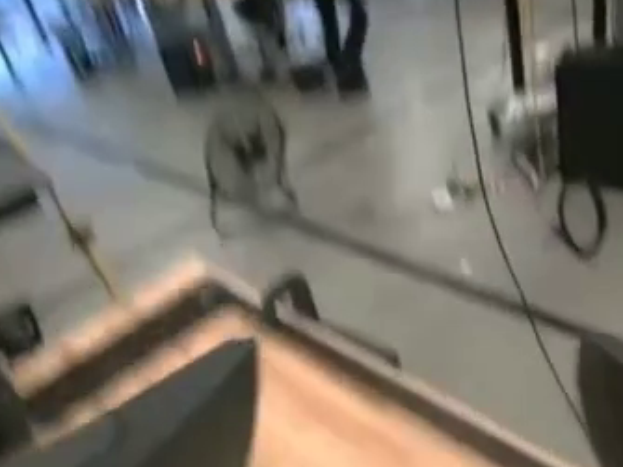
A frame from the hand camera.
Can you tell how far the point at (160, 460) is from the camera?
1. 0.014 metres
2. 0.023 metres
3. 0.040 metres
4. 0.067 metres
4

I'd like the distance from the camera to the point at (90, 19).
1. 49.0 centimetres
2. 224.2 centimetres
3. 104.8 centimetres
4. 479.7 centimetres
4

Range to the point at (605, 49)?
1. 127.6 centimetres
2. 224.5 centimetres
2

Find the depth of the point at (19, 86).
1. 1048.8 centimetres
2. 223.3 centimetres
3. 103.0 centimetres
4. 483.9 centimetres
4

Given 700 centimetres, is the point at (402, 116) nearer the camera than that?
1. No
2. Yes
2

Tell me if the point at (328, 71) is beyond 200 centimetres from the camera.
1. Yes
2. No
1

